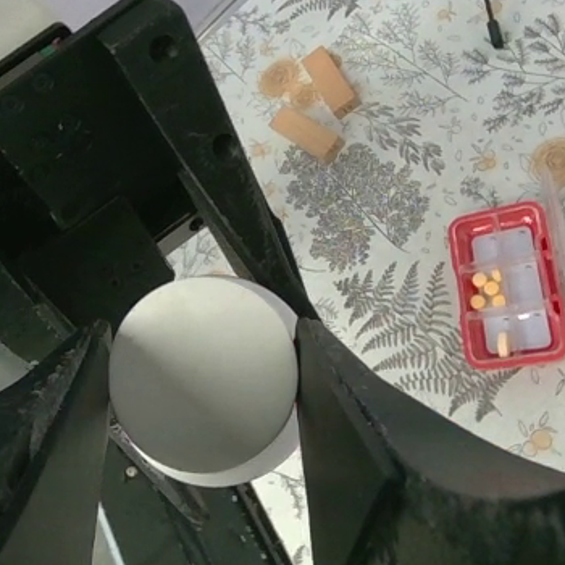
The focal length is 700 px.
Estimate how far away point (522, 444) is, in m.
0.46
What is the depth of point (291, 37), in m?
0.70
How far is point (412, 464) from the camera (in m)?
0.07
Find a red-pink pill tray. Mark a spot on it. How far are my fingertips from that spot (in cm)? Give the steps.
Where the fingertips would meet: at (202, 331), depth ~ 14.9 cm
Red-pink pill tray: at (512, 286), depth ~ 48.8 cm
Ahead = object depth - fingertip depth = 48.8 - 14.9 = 33.9 cm
Right of the fingertips ~ 21.5 cm
Down from the fingertips ~ 1.1 cm
Distance = sqrt(ahead**2 + right**2 + down**2) = sqrt(33.9**2 + 21.5**2 + 1.1**2) = 40.2 cm
